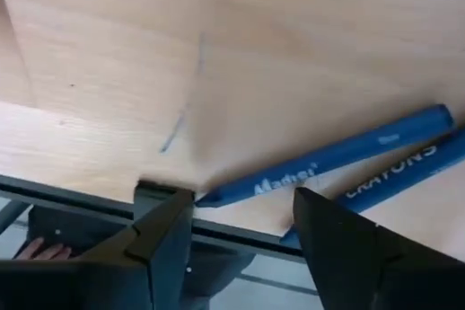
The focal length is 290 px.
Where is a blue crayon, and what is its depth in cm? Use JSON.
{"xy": [429, 122], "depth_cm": 7.8}
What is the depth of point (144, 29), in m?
0.078
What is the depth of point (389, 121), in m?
0.085
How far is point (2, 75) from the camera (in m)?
0.095
